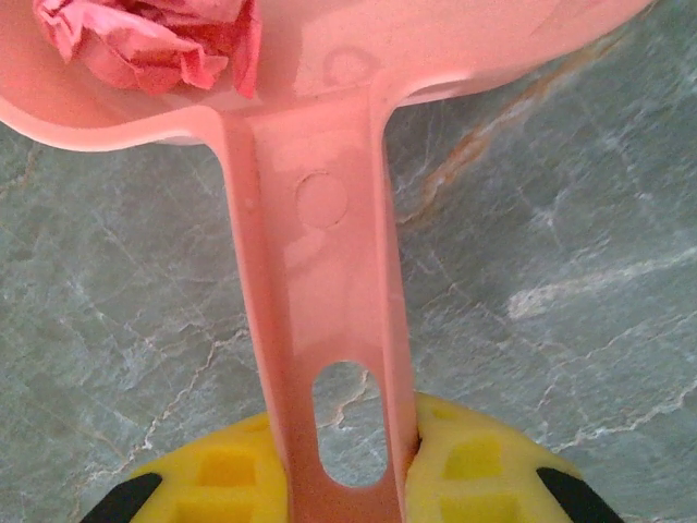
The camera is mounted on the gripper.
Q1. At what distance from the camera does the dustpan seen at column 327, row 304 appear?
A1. That's 8.0 centimeters.

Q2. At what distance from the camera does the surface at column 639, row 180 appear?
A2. That's 9.8 centimeters.

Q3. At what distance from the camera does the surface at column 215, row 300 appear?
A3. That's 12.5 centimeters.

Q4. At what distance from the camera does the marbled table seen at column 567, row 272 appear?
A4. That's 10.6 centimeters.

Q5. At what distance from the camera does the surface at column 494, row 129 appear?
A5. That's 10.0 centimeters.

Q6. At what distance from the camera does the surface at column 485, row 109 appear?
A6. That's 9.9 centimeters.

